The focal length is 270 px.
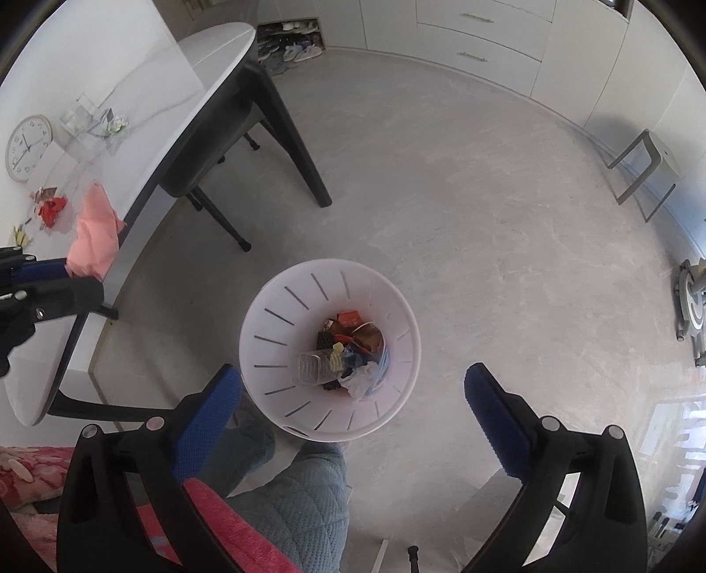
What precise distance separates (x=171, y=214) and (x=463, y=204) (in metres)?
1.403

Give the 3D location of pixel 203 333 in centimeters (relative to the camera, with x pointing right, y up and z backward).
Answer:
(-58.3, -16.9, -94.4)

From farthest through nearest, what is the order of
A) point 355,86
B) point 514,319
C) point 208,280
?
point 355,86, point 208,280, point 514,319

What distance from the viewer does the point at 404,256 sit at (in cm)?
93.2

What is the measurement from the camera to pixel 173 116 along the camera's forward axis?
23.0 cm

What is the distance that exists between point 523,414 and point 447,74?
6.355 feet

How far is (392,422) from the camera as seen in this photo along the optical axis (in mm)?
778

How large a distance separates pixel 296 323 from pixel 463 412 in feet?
2.047

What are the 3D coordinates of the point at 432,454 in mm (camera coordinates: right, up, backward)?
(255, -523, -728)

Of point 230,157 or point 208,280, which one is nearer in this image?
point 208,280

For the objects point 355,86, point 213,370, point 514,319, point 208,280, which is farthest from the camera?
point 355,86

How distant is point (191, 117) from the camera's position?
222 millimetres

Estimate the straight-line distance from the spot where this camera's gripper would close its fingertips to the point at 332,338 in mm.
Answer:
439

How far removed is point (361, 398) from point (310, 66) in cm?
210.6

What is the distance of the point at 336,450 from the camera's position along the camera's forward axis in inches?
25.78

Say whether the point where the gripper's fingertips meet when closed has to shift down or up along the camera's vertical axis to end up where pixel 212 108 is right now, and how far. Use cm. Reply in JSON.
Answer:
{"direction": "up", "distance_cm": 26.7}

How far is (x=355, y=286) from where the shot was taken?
0.433 m

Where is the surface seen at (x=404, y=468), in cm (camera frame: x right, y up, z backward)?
(16.6, -57.0, -72.6)

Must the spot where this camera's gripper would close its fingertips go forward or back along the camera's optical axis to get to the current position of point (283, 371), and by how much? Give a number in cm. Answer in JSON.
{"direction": "forward", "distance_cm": 31.6}

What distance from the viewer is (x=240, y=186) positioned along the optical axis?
1.141m

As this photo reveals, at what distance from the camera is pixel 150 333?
98.2cm

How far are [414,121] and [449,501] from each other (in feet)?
5.305

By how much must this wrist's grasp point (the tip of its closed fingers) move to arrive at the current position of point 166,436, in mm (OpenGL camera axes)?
(-55, -6, 72)

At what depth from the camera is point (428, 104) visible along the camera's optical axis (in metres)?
1.171

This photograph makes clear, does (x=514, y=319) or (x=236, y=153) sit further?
(x=236, y=153)

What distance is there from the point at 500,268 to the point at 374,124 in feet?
2.928
